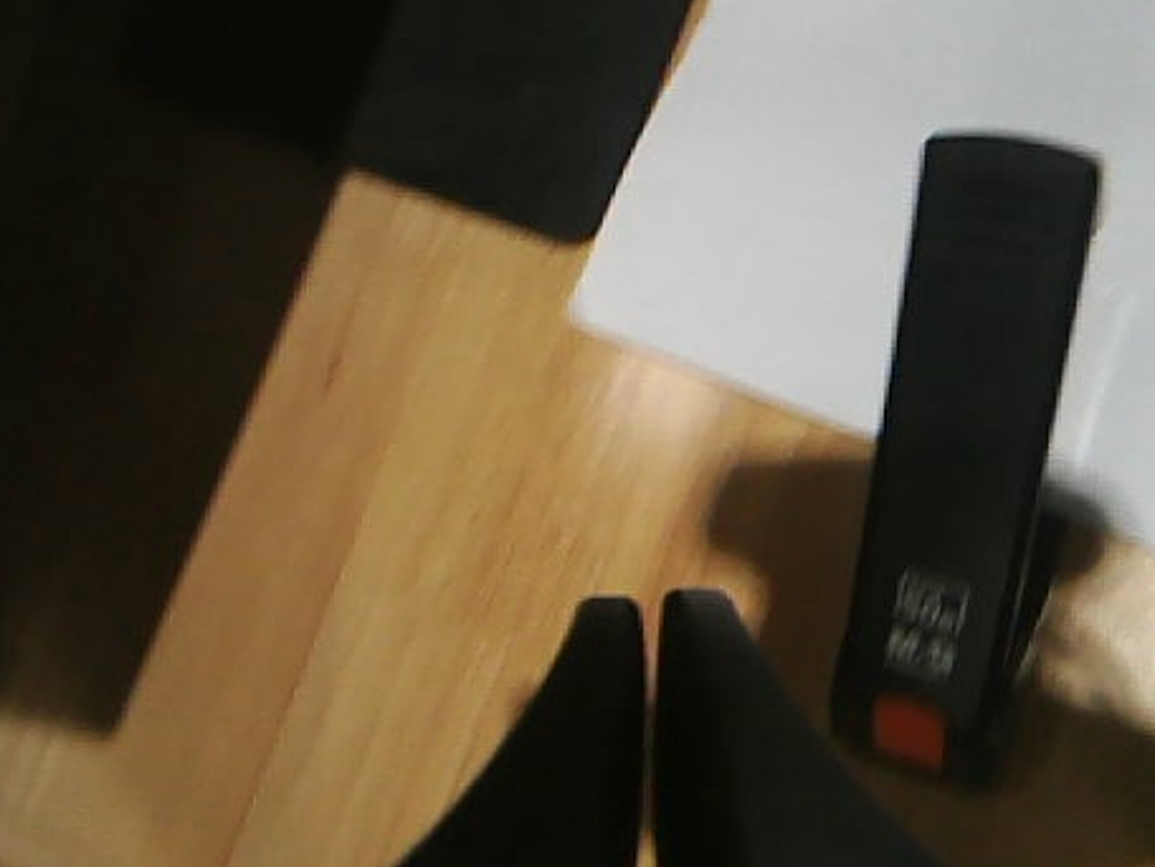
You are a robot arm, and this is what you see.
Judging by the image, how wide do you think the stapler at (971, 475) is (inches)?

1.3 inches

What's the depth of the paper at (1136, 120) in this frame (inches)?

11.9 inches

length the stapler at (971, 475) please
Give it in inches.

5.0 inches

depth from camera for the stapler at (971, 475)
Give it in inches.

9.5 inches

